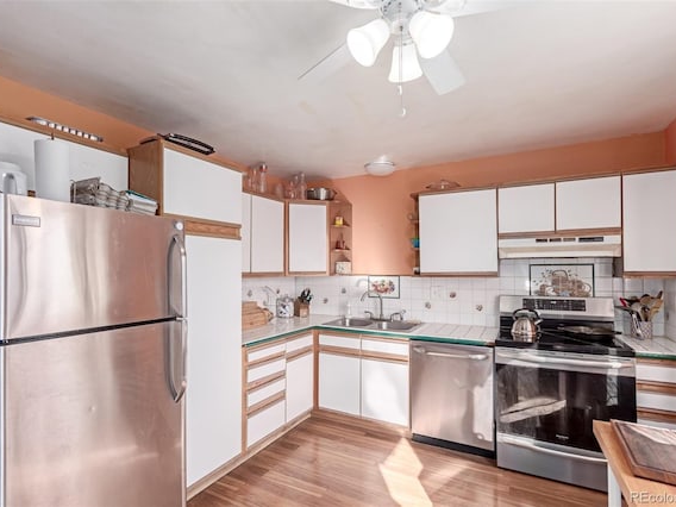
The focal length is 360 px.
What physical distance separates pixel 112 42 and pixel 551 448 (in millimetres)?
3375

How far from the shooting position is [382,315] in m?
3.73

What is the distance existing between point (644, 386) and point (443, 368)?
1.20 meters

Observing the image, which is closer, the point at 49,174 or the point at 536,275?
the point at 49,174

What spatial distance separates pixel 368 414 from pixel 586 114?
2.77 meters

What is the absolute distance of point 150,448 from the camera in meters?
1.63

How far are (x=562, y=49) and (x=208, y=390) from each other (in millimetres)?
2609

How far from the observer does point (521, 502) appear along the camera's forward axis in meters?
2.22

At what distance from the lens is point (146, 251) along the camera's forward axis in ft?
5.40

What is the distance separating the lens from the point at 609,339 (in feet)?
8.62

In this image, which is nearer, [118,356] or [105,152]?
[118,356]

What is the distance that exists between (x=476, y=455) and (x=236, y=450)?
69.6 inches

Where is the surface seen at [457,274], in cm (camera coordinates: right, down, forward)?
(101, 18, 313)

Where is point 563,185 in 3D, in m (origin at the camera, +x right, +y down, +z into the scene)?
(1.68, -0.51, 2.78)

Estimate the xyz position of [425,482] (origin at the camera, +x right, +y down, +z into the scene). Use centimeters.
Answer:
(57, 150, 240)

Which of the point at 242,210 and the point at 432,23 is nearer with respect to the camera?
the point at 432,23

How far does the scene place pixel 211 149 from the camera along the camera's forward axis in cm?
229

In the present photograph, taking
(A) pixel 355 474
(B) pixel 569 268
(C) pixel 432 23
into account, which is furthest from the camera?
(B) pixel 569 268

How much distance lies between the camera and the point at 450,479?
2.45 metres

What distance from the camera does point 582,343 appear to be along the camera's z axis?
2.55 metres

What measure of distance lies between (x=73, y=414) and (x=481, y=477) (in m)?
2.43

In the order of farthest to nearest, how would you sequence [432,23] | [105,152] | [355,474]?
1. [355,474]
2. [105,152]
3. [432,23]

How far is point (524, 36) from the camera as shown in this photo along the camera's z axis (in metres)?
1.58
